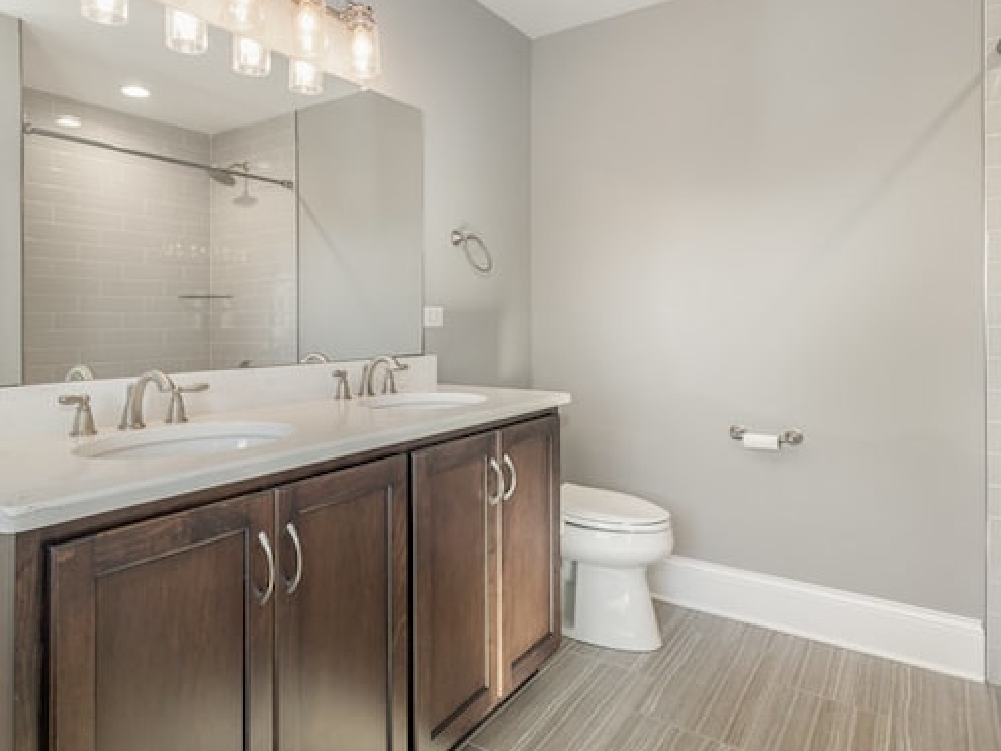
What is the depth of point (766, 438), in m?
2.420
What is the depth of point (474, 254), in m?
2.732
